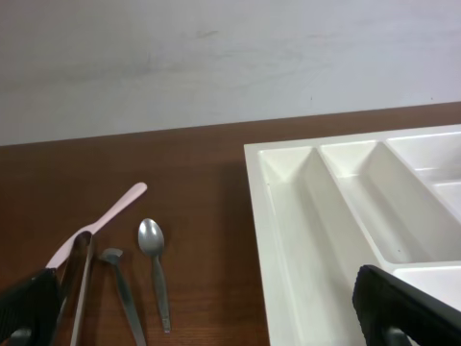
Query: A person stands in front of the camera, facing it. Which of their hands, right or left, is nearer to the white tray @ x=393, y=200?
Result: left
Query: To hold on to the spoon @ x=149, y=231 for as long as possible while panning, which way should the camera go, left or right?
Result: left
